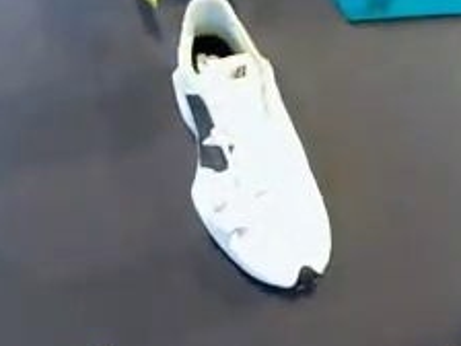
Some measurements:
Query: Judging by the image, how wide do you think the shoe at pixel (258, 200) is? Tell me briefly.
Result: The span of the shoe at pixel (258, 200) from edge to edge is 93 mm.
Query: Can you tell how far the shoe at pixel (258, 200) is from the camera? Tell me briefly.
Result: In this image, the depth of the shoe at pixel (258, 200) is roughly 358 mm.
